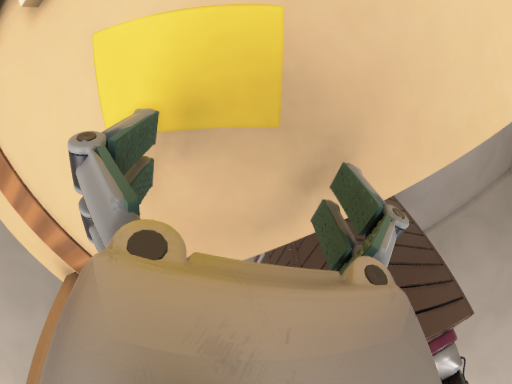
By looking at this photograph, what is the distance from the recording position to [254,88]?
0.427 ft

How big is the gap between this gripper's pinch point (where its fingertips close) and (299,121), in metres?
0.056

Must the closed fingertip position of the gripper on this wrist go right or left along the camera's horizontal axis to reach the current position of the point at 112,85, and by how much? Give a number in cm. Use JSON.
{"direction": "left", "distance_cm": 9.8}

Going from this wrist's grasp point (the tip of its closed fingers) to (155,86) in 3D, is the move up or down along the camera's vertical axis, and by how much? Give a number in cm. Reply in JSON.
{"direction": "up", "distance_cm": 6.0}

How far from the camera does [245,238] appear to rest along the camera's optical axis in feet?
0.685

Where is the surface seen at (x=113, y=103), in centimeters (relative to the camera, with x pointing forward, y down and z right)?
(12.5, -6.6, -10.6)

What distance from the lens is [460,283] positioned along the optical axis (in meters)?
0.908

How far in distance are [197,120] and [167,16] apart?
78 mm

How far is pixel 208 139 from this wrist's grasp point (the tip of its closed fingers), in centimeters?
4.4

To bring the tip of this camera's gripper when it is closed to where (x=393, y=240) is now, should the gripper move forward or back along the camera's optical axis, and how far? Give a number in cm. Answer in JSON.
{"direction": "back", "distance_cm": 5.1}

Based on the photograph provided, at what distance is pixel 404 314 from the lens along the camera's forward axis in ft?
0.120

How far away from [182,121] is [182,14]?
76 millimetres

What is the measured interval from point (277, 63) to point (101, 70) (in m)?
0.127

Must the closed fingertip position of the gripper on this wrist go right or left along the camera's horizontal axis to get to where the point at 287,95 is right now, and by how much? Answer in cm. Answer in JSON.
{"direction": "right", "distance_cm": 2.8}

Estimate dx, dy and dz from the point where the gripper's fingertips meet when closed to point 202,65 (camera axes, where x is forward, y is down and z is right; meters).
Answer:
(-0.010, -0.070, -0.028)

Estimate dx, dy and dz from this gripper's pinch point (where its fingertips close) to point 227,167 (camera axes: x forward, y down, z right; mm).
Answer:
(35, -7, -16)

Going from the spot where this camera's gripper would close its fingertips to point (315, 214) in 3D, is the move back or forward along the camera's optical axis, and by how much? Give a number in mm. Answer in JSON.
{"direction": "forward", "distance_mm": 18}

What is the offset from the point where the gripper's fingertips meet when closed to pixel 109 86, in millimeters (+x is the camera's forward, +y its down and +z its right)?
(-11, -65, -100)

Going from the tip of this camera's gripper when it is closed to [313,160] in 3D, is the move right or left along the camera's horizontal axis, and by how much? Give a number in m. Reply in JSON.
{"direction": "right", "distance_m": 0.052}

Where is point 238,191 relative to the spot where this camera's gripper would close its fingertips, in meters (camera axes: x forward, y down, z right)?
(0.048, 0.012, -0.008)
